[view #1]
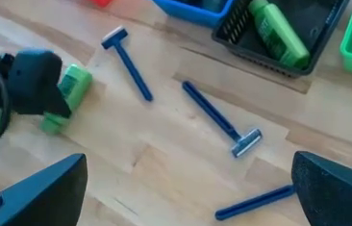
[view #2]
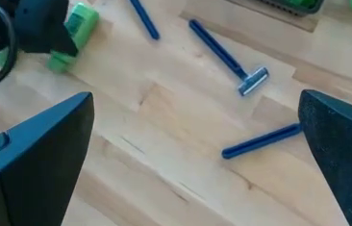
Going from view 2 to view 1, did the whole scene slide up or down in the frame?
down

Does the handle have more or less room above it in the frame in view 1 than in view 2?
more

